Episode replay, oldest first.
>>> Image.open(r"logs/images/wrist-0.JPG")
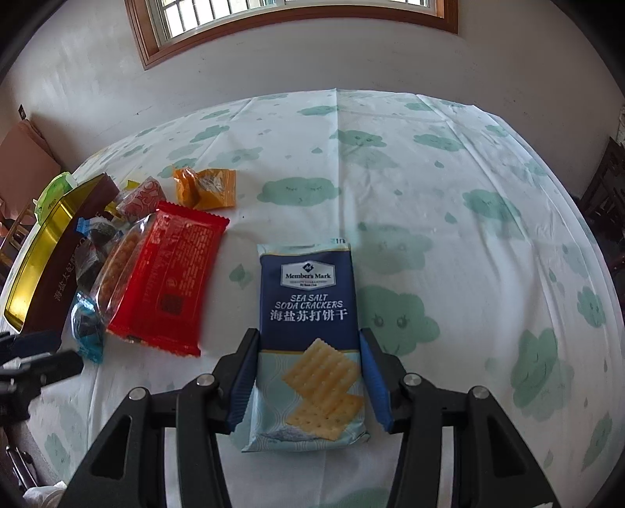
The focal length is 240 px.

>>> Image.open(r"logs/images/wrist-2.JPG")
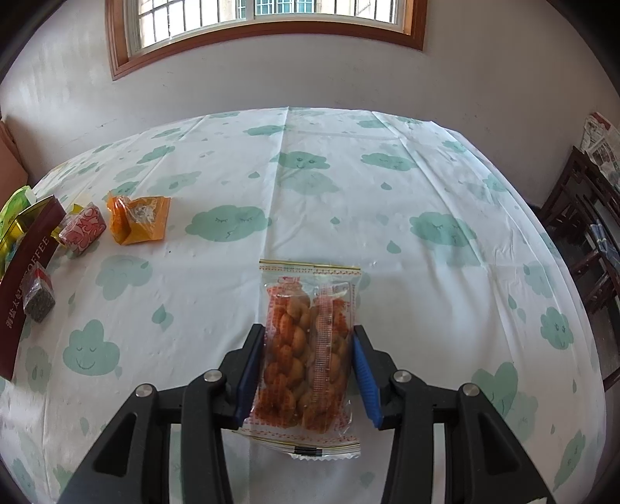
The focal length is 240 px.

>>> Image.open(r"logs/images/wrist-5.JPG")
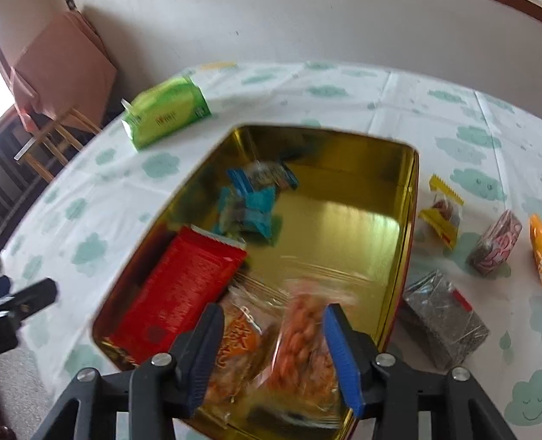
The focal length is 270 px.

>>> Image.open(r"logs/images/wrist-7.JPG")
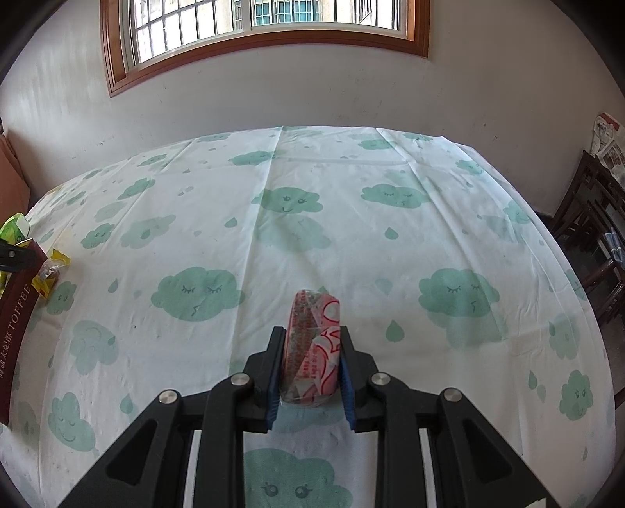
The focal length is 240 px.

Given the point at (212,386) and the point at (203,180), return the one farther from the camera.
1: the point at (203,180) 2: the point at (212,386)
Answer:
1: the point at (203,180)
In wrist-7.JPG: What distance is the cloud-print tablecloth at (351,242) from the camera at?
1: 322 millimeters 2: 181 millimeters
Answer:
2: 181 millimeters
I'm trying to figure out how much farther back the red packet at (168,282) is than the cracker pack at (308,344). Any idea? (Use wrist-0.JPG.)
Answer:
25 millimeters
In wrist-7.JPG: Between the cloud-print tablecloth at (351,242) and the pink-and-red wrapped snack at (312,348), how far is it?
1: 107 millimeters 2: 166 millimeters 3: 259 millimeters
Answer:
1: 107 millimeters
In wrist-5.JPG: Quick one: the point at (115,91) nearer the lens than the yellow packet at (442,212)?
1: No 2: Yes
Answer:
1: No
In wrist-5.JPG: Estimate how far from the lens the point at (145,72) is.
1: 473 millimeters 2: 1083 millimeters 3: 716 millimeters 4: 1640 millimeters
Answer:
4: 1640 millimeters
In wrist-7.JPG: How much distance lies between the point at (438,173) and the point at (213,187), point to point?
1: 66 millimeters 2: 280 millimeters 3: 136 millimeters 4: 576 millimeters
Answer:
2: 280 millimeters
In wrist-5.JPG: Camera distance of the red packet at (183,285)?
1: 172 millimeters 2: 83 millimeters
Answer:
1: 172 millimeters
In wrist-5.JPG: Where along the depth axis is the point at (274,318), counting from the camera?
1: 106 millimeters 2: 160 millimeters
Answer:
2: 160 millimeters
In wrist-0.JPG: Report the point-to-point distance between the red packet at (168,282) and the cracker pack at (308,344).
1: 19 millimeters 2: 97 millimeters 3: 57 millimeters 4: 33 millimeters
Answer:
2: 97 millimeters
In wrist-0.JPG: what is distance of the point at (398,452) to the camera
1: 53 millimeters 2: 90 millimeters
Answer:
2: 90 millimeters
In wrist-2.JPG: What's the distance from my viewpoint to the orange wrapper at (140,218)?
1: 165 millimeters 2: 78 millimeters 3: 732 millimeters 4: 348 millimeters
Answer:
1: 165 millimeters
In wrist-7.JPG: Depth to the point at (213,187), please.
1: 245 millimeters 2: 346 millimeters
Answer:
1: 245 millimeters
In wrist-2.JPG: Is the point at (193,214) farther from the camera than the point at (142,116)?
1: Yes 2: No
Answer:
2: No
